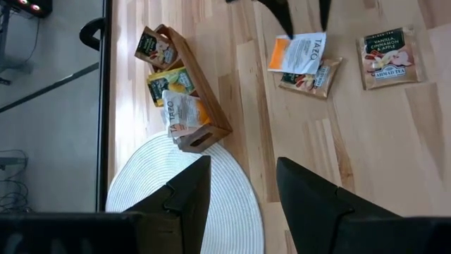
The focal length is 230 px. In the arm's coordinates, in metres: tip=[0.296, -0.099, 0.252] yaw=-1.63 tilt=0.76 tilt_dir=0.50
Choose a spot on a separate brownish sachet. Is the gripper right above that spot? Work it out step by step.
Separate brownish sachet: at (389, 53)
Going straight down, the gripper lands at: (315, 184)
Gap right in the image ≈ 0.113 m
Gap up in the image ≈ 0.166 m
Image right, in the arm's axes = (cos(yaw), sin(yaw)) = (cos(-1.63), sin(-1.63)) = (-0.059, -0.998)
Image up, in the arm's axes = (-sin(yaw), cos(yaw)) = (0.998, -0.059)
Move = gap right · image right + gap up · image up = 0.113 · (-0.059, -0.998) + 0.166 · (0.998, -0.059) = (0.159, -0.123) m
New position = tip + move = (0.296, -0.099) + (0.159, -0.123) = (0.455, -0.222) m
Distance to move = √(0.159² + (-0.123)²) = 0.201 m
Lined up (within 0.02 m)? 0.201 ≥ 0.02, so no
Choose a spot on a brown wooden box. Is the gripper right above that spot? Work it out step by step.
Brown wooden box: at (198, 141)
Going straight down, the gripper lands at: (315, 184)
Gap right in the image ≈ -0.171 m
Gap up in the image ≈ 0.072 m
Image right, in the arm's axes = (cos(yaw), sin(yaw)) = (cos(-1.63), sin(-1.63)) = (-0.059, -0.998)
Image up, in the arm's axes = (-sin(yaw), cos(yaw)) = (0.998, -0.059)
Move = gap right · image right + gap up · image up = -0.171 · (-0.059, -0.998) + 0.072 · (0.998, -0.059) = (0.082, 0.166) m
New position = tip + move = (0.296, -0.099) + (0.082, 0.166) = (0.378, 0.067) m
Distance to move = √(0.082² + 0.166²) = 0.185 m
Lined up (within 0.02 m)? 0.185 ≥ 0.02, so no
